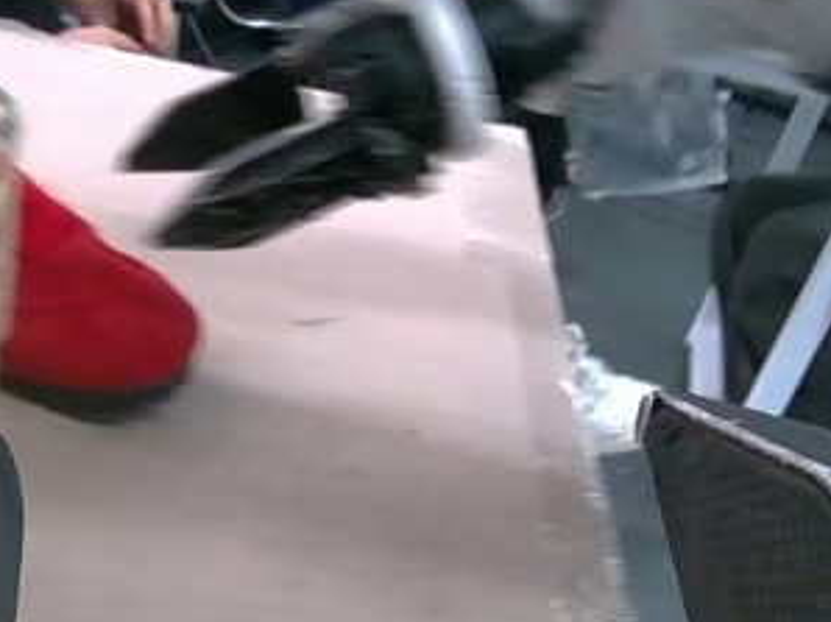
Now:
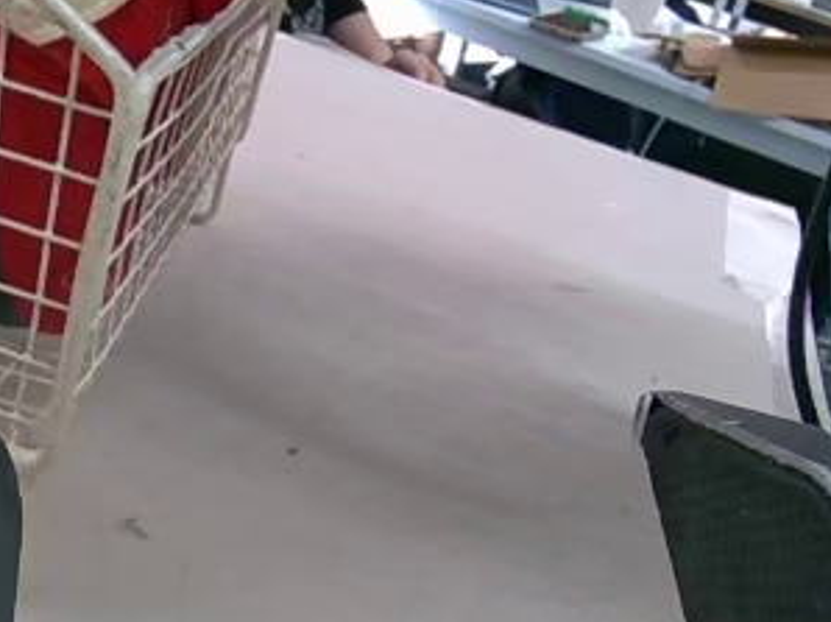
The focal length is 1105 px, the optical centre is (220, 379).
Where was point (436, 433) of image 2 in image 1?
out of view
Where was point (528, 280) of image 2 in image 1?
[268, 340]
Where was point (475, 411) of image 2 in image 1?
[230, 579]
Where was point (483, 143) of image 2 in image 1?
hidden
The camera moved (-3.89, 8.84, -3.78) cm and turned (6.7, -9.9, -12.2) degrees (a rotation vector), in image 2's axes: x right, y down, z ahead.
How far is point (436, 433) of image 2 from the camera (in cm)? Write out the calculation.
Same point in image 1: out of view, so can't triangulate
Depth ~ 32.1 cm
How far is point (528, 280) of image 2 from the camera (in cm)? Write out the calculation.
Same point in image 1: (268, 340)
Lens distortion: small
With the camera's turn undone = (268, 340) rotated by (-6.7, 9.9, 12.2) degrees = (455, 501)
Shift in y = 501 - 280 = 221 px
Pixels from centre = 501 - 379 = 122 px
Depth = (focal length * move down - pixels from centre * move ahead) / shift = (1105 * 8.84 - 122 * (-3.78)) / 221 = (9768.2 - (-461.16)) / 221 = 10229.36 / 221 = 46.3 cm
